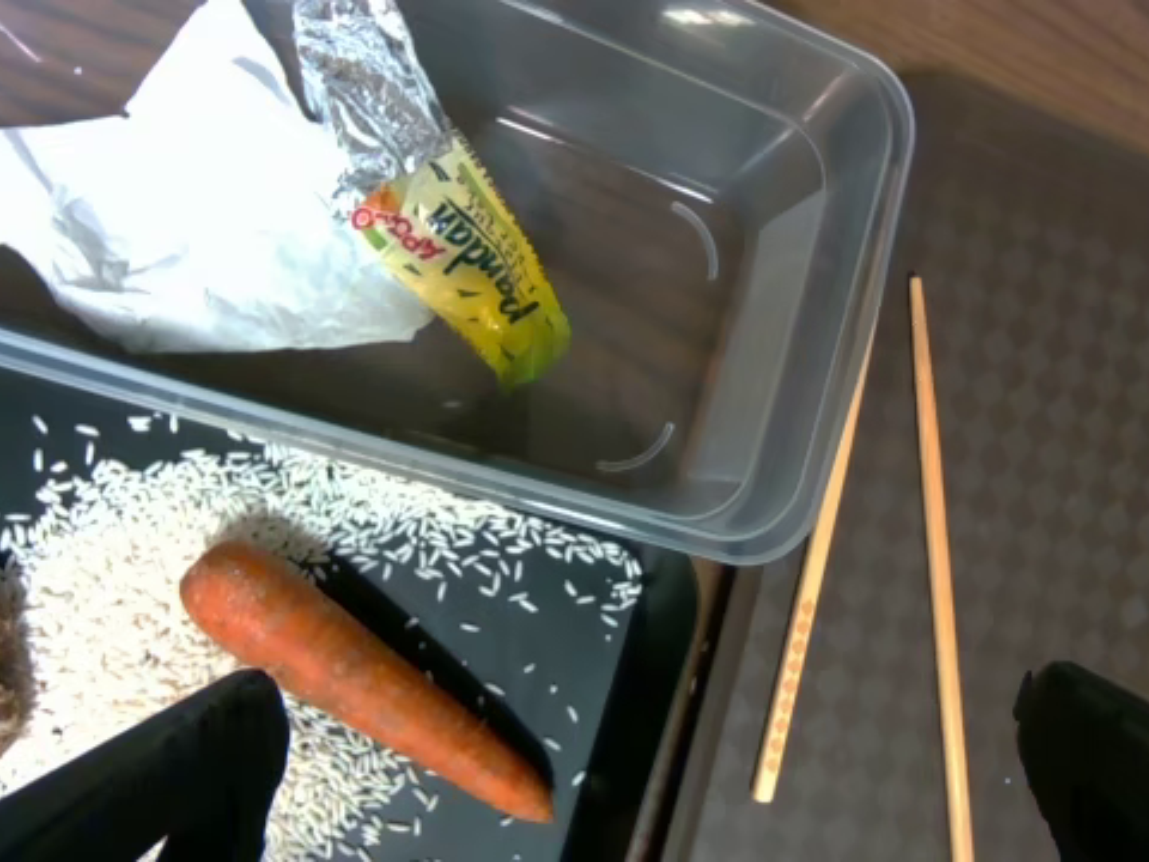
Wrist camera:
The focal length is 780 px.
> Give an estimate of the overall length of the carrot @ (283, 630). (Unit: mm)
Best guess, 130 mm.
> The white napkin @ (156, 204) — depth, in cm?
Maybe 23 cm.
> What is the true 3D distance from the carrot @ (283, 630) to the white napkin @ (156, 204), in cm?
Close to 13 cm.
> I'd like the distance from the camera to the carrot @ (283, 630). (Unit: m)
Approximately 0.22 m.
